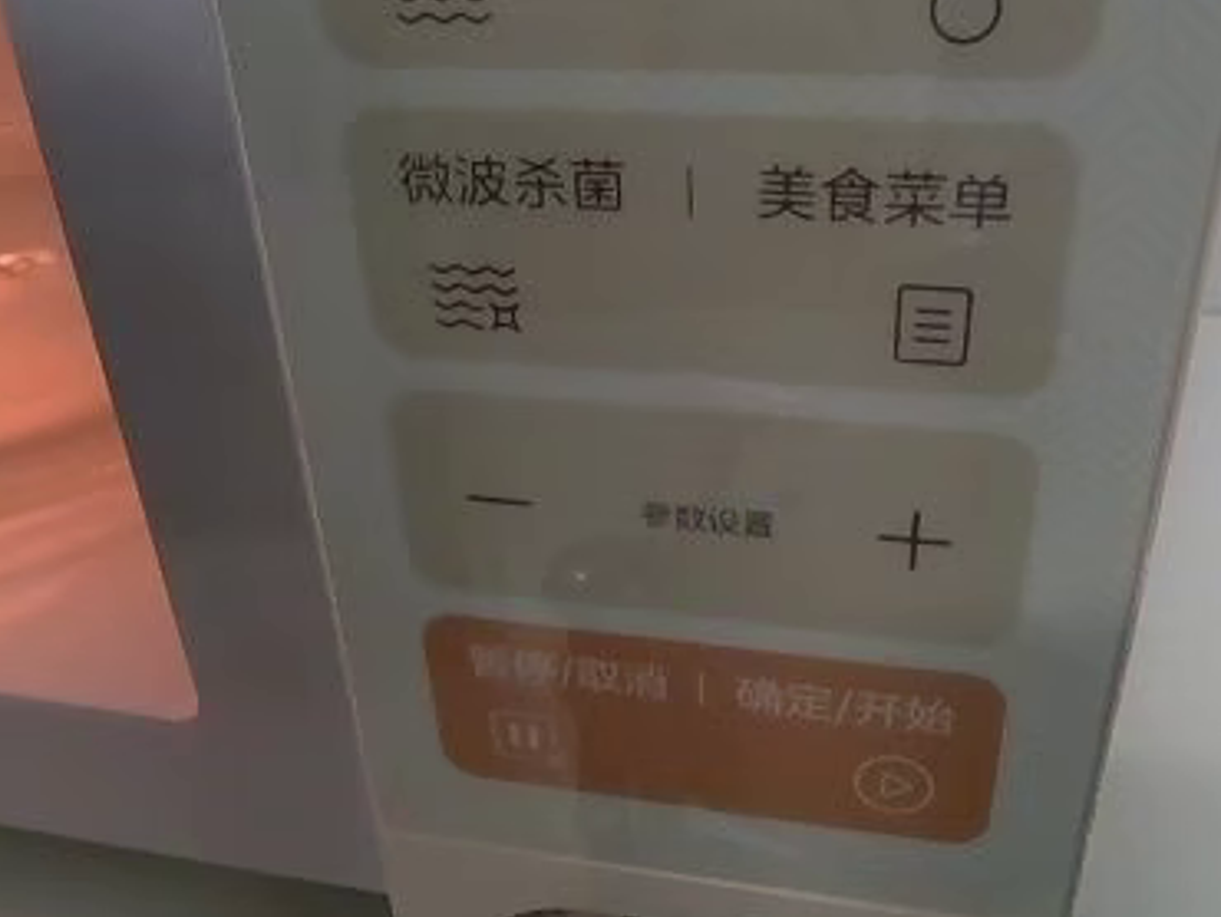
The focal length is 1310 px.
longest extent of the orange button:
2 inches
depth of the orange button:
5 inches
